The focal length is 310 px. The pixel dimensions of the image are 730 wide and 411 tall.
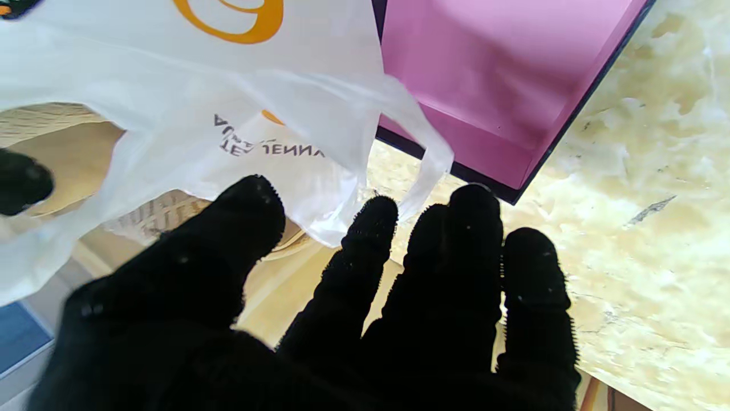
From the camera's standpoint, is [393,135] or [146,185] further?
[393,135]

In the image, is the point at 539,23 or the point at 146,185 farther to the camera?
the point at 539,23

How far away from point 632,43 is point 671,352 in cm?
29.1

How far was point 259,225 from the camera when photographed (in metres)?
0.083

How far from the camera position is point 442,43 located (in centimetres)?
24.2

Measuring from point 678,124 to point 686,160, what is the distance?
0.027m

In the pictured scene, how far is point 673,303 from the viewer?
263 mm

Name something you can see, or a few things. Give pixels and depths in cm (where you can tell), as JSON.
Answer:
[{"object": "box", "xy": [502, 73], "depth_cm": 23.2}, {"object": "bag", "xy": [229, 73]}]

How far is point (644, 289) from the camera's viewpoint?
26.9 cm

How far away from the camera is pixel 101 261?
39.6 cm

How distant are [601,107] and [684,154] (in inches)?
2.34

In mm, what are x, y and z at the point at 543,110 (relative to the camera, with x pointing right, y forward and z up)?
(135, 232, 75)

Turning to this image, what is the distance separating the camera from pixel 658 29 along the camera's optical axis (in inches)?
6.87

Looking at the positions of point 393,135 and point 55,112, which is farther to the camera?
point 55,112

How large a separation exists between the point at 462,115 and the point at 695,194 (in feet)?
0.556

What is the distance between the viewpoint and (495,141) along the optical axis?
0.851 ft

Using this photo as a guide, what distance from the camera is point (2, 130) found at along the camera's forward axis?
49.3cm

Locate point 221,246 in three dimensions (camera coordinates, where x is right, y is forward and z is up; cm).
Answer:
(-3.2, 7.1, -0.8)
